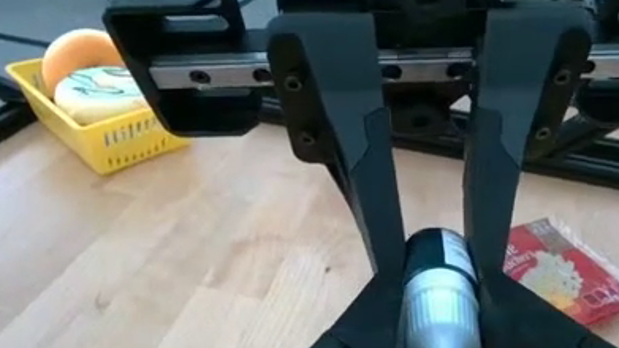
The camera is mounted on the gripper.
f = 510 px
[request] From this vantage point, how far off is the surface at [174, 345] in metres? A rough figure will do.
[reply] 0.32
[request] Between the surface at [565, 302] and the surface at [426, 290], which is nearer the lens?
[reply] surface at [426, 290]
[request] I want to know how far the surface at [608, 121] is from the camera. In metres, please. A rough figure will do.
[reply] 0.17
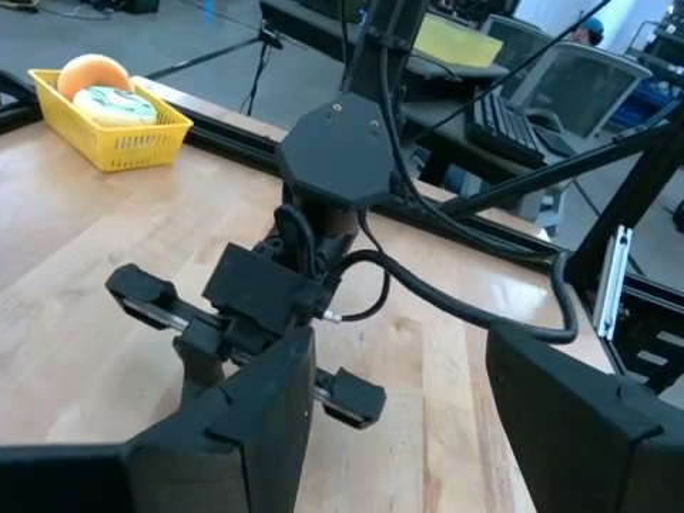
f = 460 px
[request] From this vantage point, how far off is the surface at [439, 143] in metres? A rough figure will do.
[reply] 0.87
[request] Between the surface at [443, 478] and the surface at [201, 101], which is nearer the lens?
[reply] surface at [443, 478]
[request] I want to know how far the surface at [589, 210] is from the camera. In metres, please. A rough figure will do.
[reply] 3.49
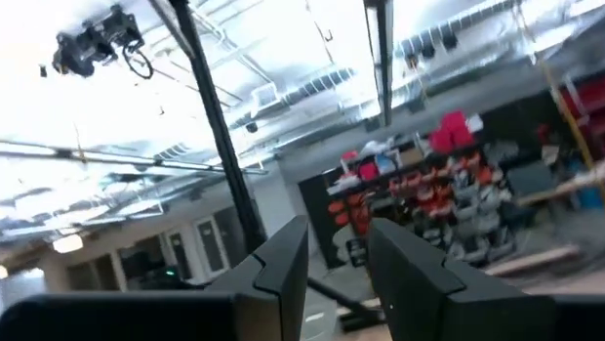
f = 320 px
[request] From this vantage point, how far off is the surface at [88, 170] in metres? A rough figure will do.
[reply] 3.74
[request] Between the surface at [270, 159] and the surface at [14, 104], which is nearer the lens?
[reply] surface at [14, 104]
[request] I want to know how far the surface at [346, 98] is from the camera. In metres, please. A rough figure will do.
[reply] 4.34
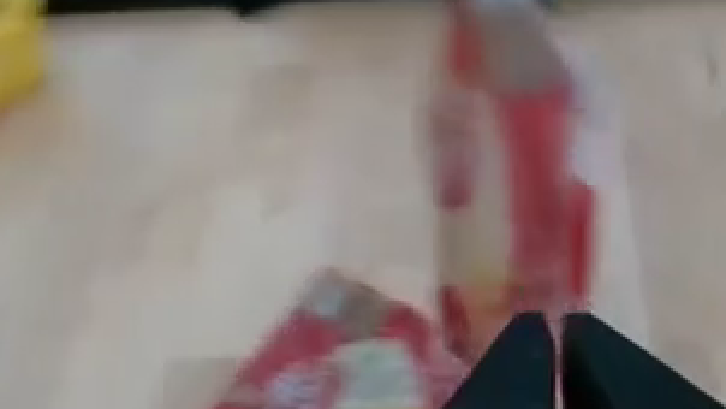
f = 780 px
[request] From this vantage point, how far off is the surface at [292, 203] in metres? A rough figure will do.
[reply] 0.45
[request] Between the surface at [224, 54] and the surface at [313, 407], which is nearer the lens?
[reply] surface at [313, 407]
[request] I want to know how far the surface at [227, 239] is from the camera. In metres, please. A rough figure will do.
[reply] 0.44
